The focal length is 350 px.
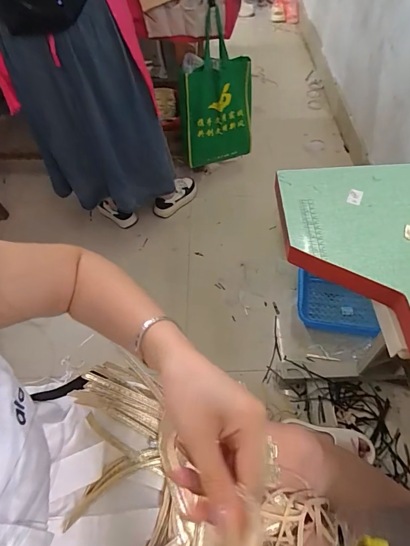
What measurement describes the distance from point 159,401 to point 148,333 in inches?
9.33

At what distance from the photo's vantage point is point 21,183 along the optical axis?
5.376ft

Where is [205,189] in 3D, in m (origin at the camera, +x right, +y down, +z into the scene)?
(0.003, -0.390, 1.607)

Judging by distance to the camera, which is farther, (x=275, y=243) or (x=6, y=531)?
(x=275, y=243)

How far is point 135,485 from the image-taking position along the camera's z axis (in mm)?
477

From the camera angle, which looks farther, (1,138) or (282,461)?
(1,138)

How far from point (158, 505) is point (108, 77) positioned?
951 millimetres

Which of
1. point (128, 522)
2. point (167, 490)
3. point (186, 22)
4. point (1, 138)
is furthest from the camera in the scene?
point (1, 138)

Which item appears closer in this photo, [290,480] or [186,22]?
[290,480]

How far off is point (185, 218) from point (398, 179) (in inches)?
41.47

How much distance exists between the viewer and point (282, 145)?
175.6 centimetres

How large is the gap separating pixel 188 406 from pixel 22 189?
5.544 ft

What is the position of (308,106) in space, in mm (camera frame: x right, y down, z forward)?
(631, -1017, 2040)

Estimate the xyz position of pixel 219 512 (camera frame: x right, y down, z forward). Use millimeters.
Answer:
(10, 151, 231)

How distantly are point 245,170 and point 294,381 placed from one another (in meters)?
1.031

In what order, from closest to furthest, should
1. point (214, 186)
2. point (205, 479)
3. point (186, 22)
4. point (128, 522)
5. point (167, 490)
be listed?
1. point (205, 479)
2. point (128, 522)
3. point (167, 490)
4. point (186, 22)
5. point (214, 186)

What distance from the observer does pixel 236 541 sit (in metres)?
0.224

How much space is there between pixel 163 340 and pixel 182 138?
1.412m

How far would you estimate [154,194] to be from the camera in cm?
129.3

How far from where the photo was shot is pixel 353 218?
20.13 inches

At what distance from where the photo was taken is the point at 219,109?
136.8cm

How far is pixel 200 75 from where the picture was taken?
1.208 metres

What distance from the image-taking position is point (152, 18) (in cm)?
112.0
